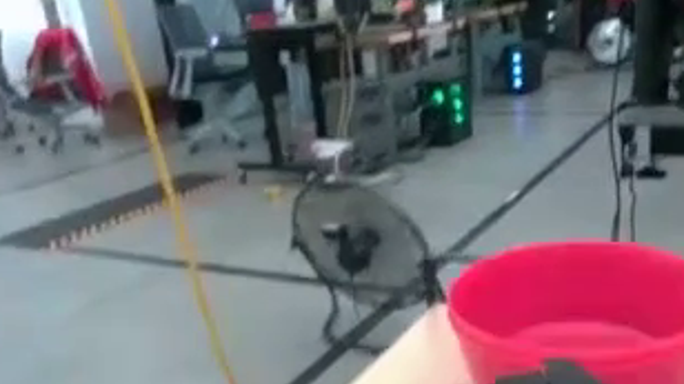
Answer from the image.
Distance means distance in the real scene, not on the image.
Prompt: Based on this photo, what's the distance between point (534, 56) and point (63, 192)?
Response: approximately 3.53 meters

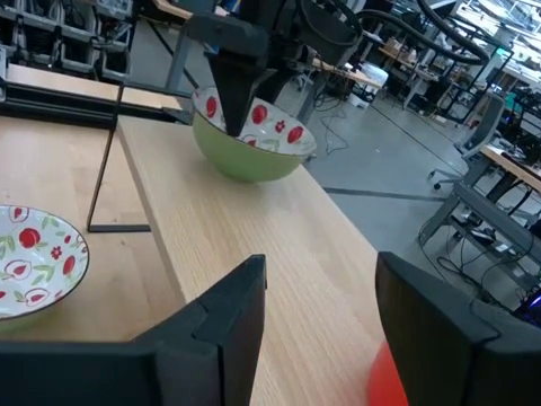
Prompt: Based on this photo, what's the distance between point (422, 152) and point (322, 316)?
Response: approximately 4.36 meters

